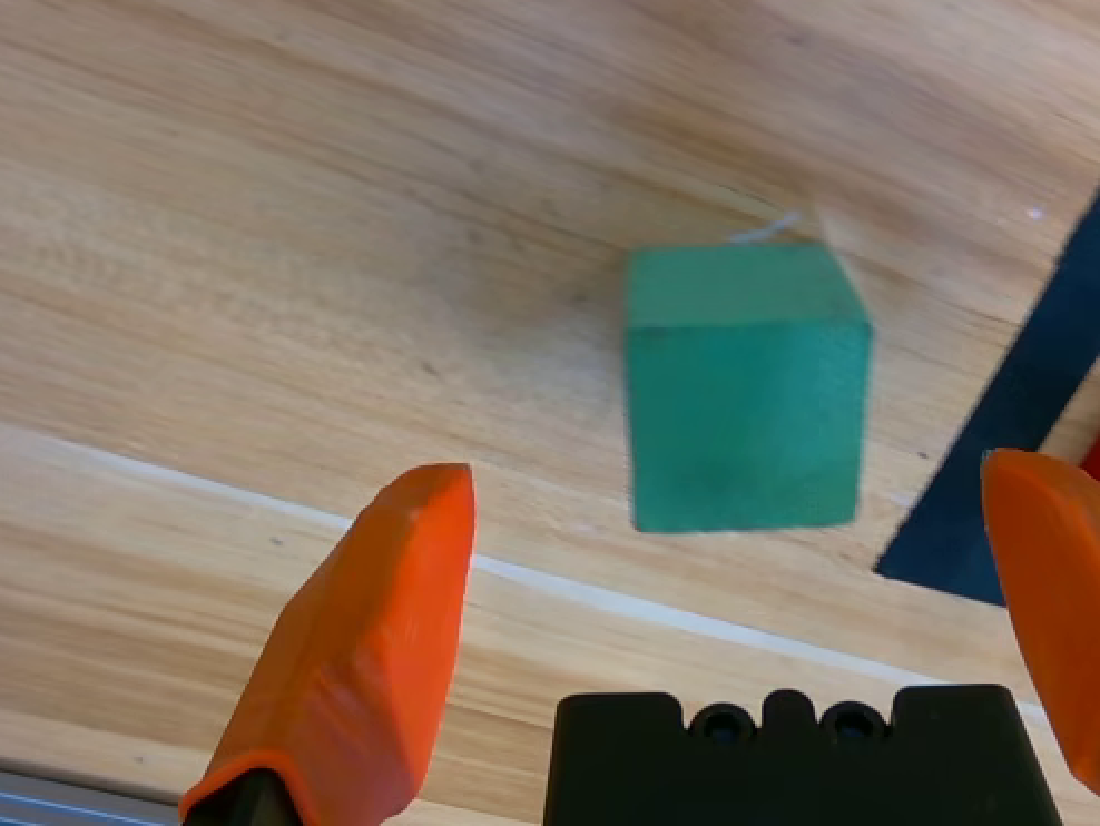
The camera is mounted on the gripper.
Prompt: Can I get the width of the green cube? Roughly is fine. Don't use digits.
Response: Four centimetres.

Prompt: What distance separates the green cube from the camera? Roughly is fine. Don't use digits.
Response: Fourteen centimetres.

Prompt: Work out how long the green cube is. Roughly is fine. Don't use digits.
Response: Six centimetres.

